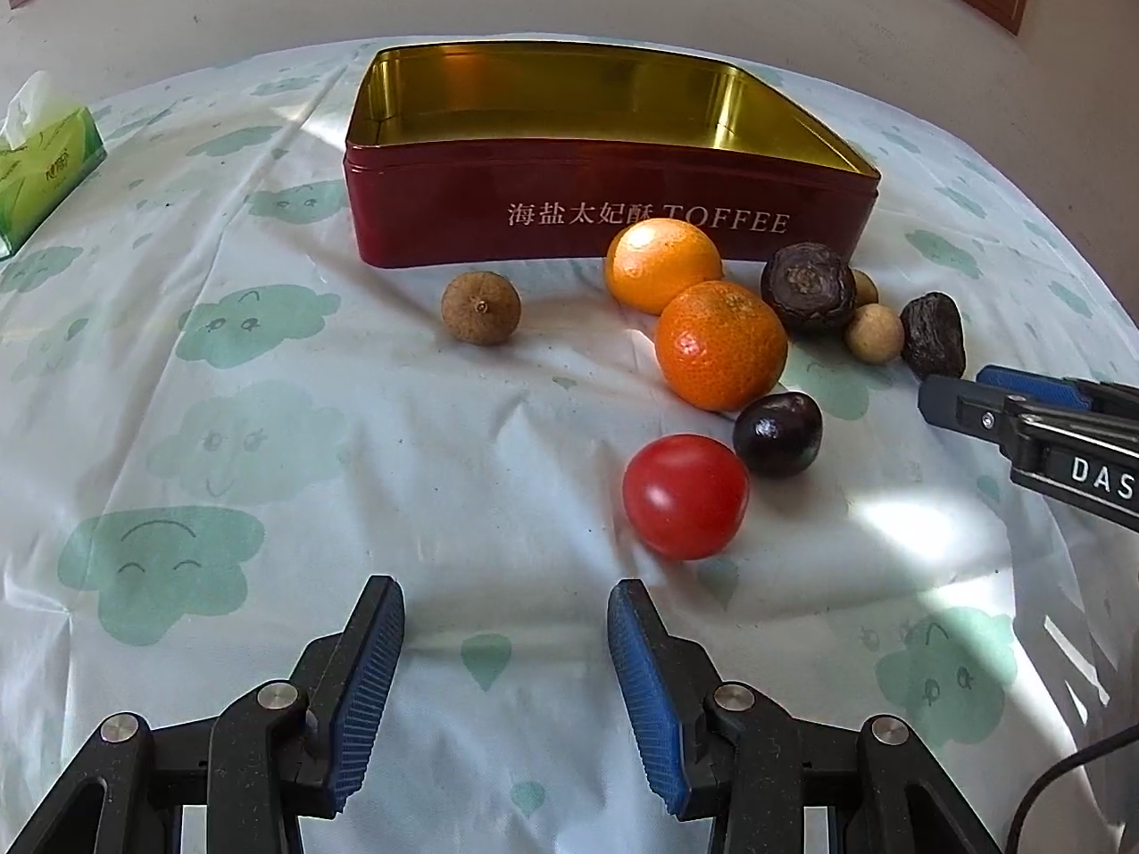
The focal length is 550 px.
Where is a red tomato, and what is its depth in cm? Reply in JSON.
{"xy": [685, 485], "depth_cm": 12.1}
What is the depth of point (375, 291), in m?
0.196
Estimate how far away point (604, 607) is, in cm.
12.8
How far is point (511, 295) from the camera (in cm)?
16.8
